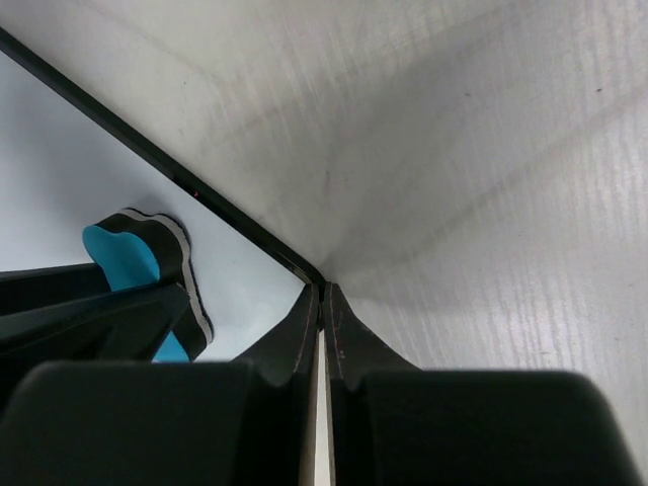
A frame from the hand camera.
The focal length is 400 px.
Let me know the depth of the surface at (496, 44). Measure in inches. A rough figure will do. Leave out the unit. 4
In this picture, how far from the camera is the surface at (386, 55)? Measure in inches. A rough figure will do. Leave out the unit. 4
Camera-to-surface at (272, 20) range? Measure in inches. A rough figure will do. Leave out the unit. 4
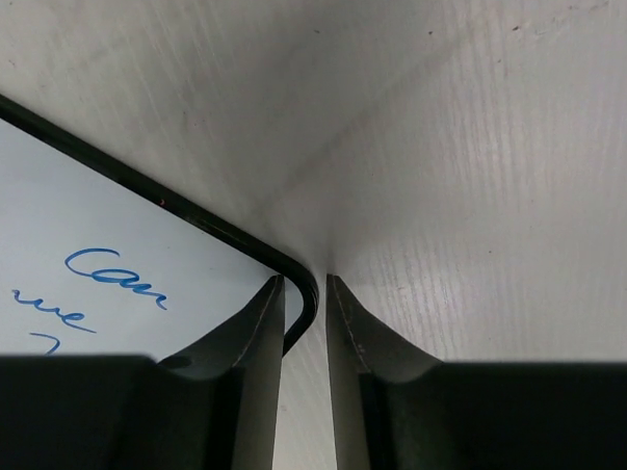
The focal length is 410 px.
Let me know the depth of the surface at (254, 235). Measure in inches. A rough figure will do. Leave out the unit. 6
In this picture, how far from the camera is the surface at (618, 131)? Measure in inches. A rough figure will do. Leave out the unit. 4
Camera-to-surface at (220, 254) range? Measure in inches. A rough figure will do. Leave out the unit. 6
